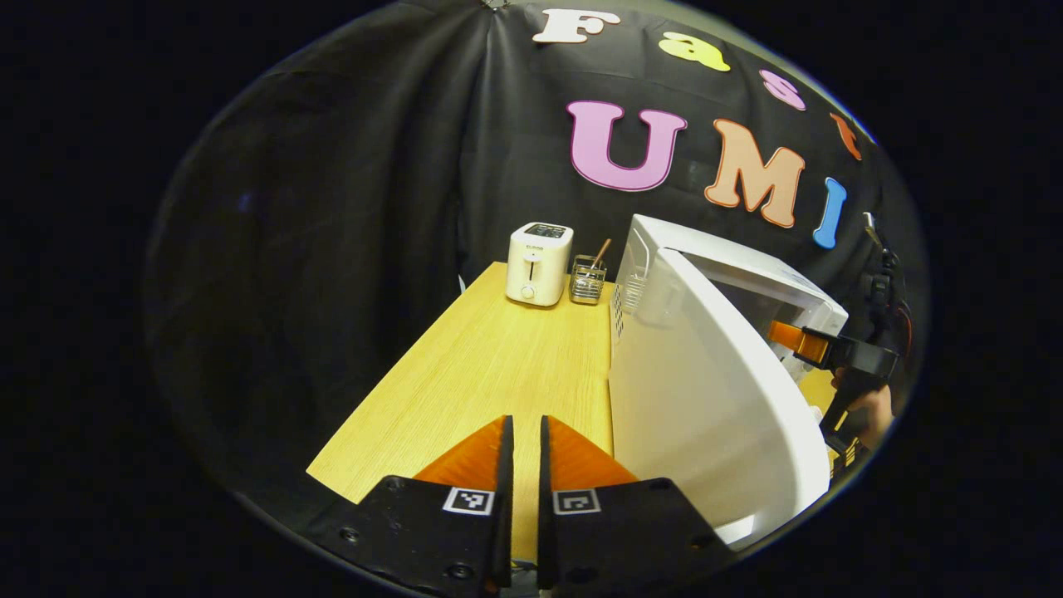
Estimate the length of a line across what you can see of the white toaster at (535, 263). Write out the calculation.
Actual size ~ 12.4 cm
Edges: (508, 259), (566, 268)
Apparent size = sqrt((566 - 508)**2 + (268 - 259)**2) = 59 px
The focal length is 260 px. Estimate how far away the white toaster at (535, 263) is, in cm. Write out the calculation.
Depth = focal length * actual size / apparent size = 260 * 12.4 / 59 = 54.6 cm
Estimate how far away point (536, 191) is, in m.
0.695
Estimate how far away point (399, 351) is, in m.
0.627
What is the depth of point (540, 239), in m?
0.517
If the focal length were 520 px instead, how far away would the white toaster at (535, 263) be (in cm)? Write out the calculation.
Depth = focal length * actual size / apparent size = 520 * 12.4 / 59 = 109.3 cm
